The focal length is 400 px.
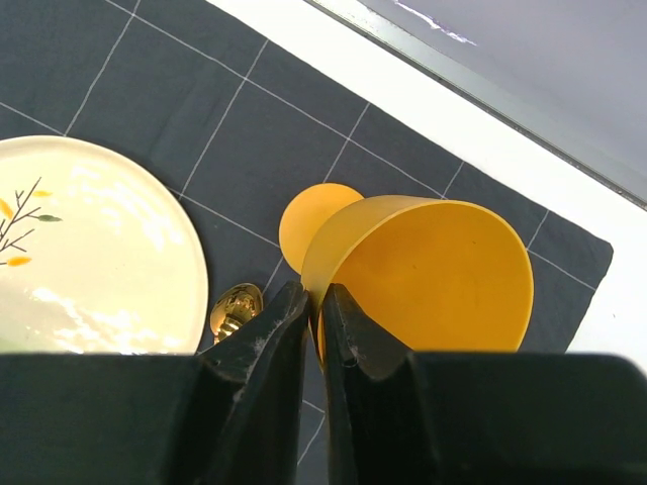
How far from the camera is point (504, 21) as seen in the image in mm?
273

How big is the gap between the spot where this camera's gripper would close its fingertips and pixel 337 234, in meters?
0.023

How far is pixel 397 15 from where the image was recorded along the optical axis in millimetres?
309

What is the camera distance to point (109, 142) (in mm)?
278

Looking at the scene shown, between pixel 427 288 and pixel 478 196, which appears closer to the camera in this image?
pixel 427 288

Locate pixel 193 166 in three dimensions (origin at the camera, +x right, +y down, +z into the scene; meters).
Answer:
(-0.092, -0.053, 0.287)

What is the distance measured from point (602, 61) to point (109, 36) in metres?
0.337

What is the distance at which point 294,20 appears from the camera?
29.5cm

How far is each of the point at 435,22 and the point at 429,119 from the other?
0.076 m

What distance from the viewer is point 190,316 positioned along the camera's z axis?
0.930 ft

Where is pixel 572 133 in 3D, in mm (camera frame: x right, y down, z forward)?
(214, -90, 334)

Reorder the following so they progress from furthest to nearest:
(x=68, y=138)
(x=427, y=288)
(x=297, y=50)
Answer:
(x=297, y=50) → (x=68, y=138) → (x=427, y=288)

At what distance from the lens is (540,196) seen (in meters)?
0.328

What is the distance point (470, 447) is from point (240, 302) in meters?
0.252

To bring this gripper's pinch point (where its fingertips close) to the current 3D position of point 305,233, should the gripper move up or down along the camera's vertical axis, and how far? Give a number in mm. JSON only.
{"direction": "up", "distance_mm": 23}

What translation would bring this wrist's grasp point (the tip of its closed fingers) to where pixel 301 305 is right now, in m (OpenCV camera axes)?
(-0.003, 0.000, -0.036)

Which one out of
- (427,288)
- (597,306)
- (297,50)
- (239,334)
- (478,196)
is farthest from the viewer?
(597,306)

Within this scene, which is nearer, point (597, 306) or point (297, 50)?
point (297, 50)

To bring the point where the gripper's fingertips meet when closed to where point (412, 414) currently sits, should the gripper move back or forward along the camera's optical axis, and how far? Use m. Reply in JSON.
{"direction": "back", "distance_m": 0.113}

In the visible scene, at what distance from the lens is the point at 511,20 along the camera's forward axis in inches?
10.57

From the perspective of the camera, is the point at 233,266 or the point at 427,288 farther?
the point at 233,266

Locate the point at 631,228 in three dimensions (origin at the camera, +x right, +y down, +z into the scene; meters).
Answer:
(0.271, -0.009, 0.343)

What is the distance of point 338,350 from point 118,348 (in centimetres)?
24.8

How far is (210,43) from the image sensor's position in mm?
285

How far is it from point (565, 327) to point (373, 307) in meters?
0.232

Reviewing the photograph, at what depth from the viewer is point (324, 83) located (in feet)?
0.978

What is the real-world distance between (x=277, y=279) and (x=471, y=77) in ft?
0.741
